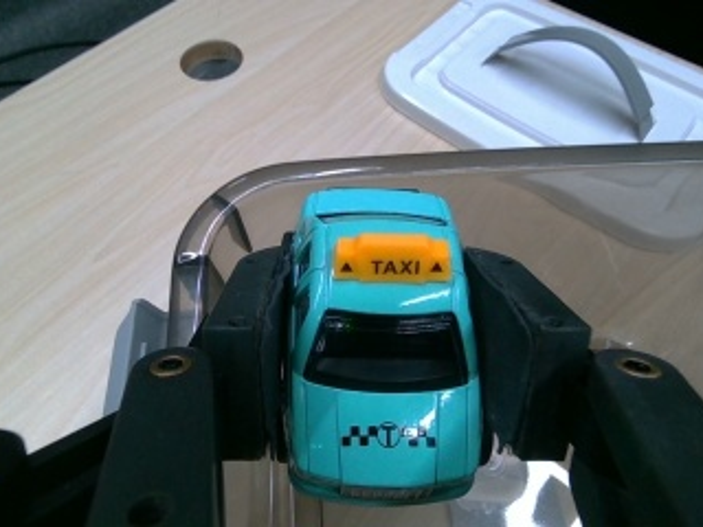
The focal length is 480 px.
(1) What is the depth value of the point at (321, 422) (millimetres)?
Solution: Estimated at 82 millimetres.
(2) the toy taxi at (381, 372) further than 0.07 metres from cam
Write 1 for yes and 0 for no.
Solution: 1
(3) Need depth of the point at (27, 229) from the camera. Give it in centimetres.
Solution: Approximately 29.0 centimetres.
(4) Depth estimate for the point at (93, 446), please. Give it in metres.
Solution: Estimated at 0.065 metres.
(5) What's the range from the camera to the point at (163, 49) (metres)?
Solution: 0.379 metres, roughly.
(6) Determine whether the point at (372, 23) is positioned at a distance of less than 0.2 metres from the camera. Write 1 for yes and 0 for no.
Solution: 0
